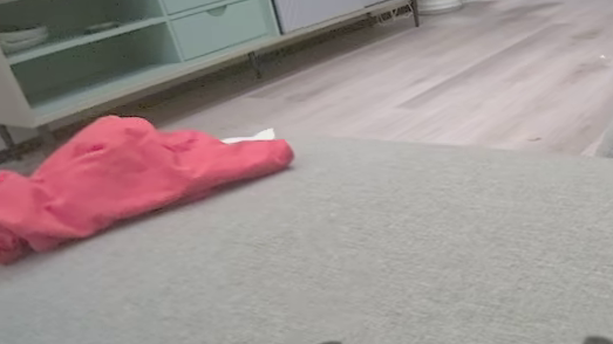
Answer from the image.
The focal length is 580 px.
hey which is further back, the spot at (x=562, y=207) or the spot at (x=48, y=205)
A) the spot at (x=48, y=205) B) the spot at (x=562, y=207)
-> A
Report the depth value at the spot at (x=599, y=241).
A) 37.6 cm B) 25.7 cm
-> B
The spot at (x=258, y=229) — depth?
A) 76.4 cm B) 18.0 cm C) 8.7 cm D) 37.1 cm
-> D
Which is the closer of the two, the spot at (x=538, y=325) or the spot at (x=542, y=39)?
A) the spot at (x=538, y=325) B) the spot at (x=542, y=39)
-> A
How far apart are the spot at (x=542, y=39) and the spot at (x=258, y=229) in real space, point to point?
A) 91.7 cm B) 241.9 cm C) 149.0 cm D) 56.5 cm
-> B
how far is it the spot at (x=562, y=207) to the spot at (x=48, y=205)
A) 21.2 cm B) 34.0 cm C) 54.5 cm
-> B
What distance separates the spot at (x=208, y=54) from the spot at (x=538, y=325)?
A) 53.8 cm B) 111.7 cm C) 231.7 cm
-> C
Does the spot at (x=208, y=54) sit beyond the 500 cm mark from the camera?
A) No B) Yes
-> A
